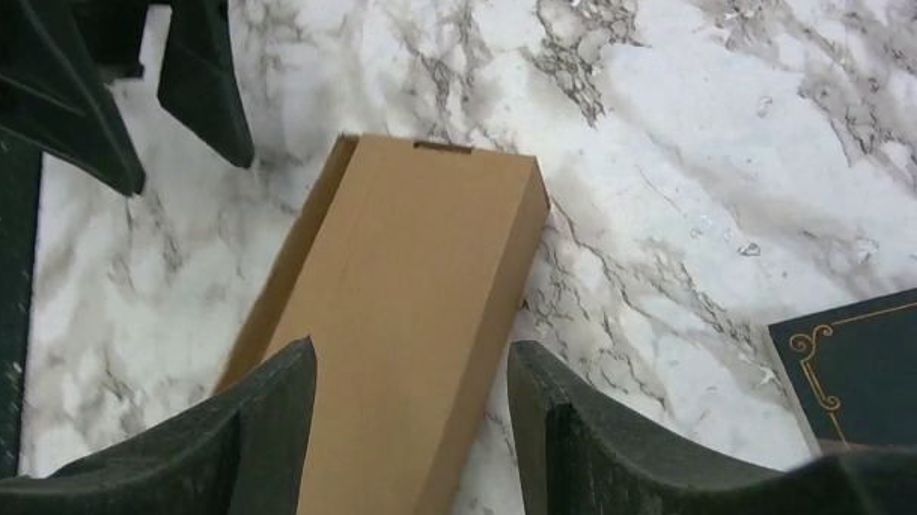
Input: Which image half, left or right, should the arm drop a lid in so it is on the other side from the dark book?
Output: left
Input: Which side of the gripper, left or right, faces toward the dark book in the camera image?
Output: right
